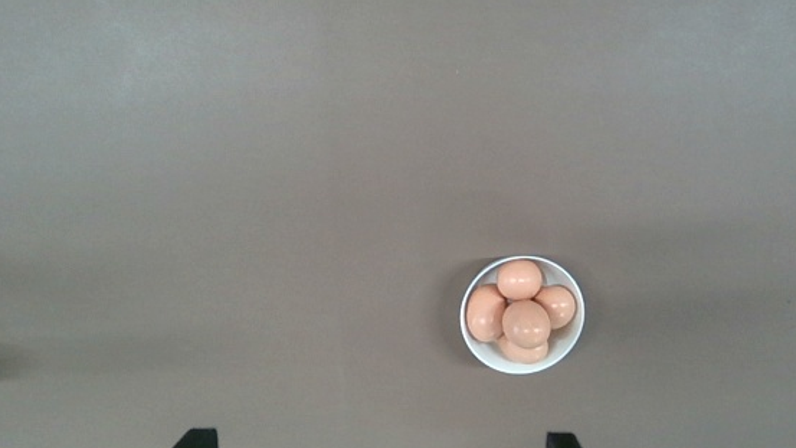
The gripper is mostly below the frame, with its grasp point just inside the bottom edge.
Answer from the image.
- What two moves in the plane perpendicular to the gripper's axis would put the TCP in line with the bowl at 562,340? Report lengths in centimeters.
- Shift 14.8 centimeters to the right and 8.0 centimeters down.
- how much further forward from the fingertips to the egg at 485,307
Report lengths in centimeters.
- About 36.1 centimeters, forward only.
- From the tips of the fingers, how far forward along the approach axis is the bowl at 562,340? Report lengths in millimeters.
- Roughly 368 millimeters.
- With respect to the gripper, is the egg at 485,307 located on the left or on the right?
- Right, as far as I can tell.
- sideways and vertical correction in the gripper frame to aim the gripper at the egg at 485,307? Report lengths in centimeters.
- In the gripper's frame, pointing the fingers straight at the egg at 485,307 calls for a shift of 7.3 centimeters to the right and 4.5 centimeters down.
